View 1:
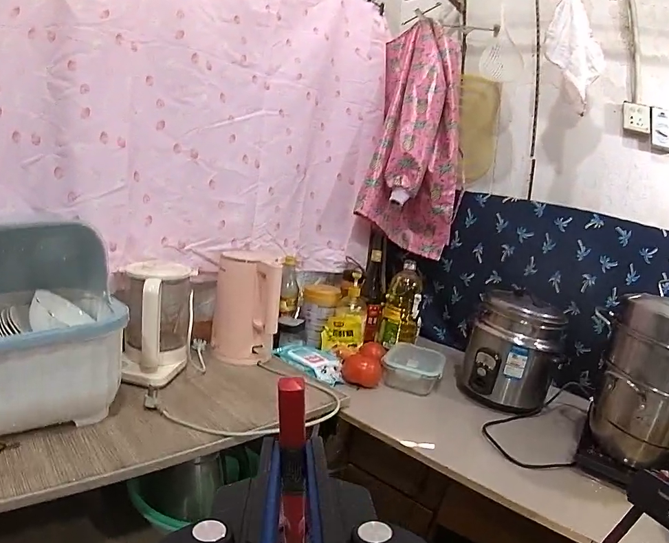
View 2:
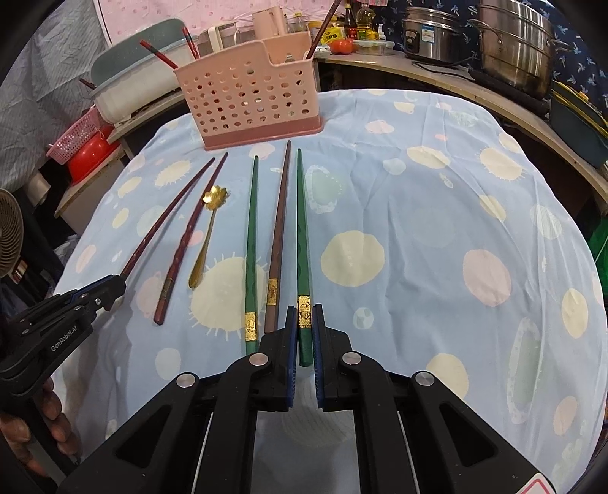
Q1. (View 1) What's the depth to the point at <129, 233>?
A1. About 803 millimeters

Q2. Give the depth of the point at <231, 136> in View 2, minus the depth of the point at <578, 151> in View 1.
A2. -830 millimeters

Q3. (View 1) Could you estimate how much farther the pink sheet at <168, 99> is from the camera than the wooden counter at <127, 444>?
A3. About 254 millimeters

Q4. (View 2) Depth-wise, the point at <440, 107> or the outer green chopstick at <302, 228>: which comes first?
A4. The outer green chopstick at <302, 228>

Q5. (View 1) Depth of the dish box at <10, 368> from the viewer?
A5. About 437 millimeters

